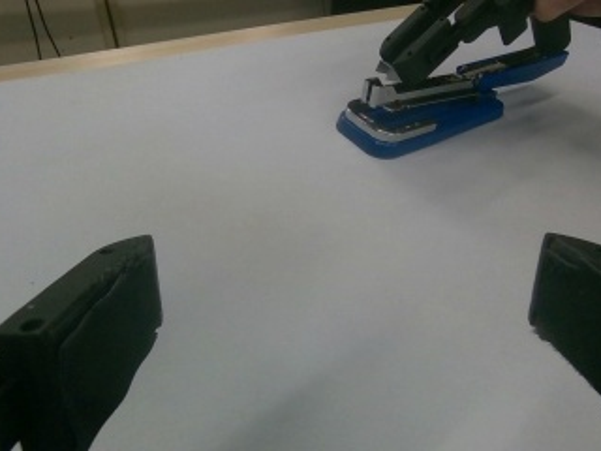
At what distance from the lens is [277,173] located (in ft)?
0.82

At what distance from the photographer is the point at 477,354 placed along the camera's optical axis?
0.17 m

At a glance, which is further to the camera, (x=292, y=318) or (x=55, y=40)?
(x=55, y=40)

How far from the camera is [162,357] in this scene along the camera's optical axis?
0.524 feet

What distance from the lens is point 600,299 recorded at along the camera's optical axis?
0.07 m

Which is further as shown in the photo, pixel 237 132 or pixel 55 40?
pixel 55 40

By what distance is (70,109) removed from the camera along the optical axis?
0.29 m

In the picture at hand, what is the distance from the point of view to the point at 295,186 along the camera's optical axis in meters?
0.24

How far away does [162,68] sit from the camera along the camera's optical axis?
1.158ft

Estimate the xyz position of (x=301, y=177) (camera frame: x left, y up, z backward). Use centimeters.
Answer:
(-0.1, 2.9, -25.0)

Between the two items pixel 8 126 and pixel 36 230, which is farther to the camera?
pixel 8 126

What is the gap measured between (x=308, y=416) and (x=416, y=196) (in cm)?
14.5

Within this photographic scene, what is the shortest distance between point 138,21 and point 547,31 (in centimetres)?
138.1

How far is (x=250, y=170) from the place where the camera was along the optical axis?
0.827 feet

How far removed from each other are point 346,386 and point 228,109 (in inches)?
8.83

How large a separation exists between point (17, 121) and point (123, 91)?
0.249 feet

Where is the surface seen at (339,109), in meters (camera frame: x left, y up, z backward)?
(-0.030, 0.090, -0.317)

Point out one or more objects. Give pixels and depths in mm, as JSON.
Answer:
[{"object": "stapler", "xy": [429, 117], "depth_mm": 283}]
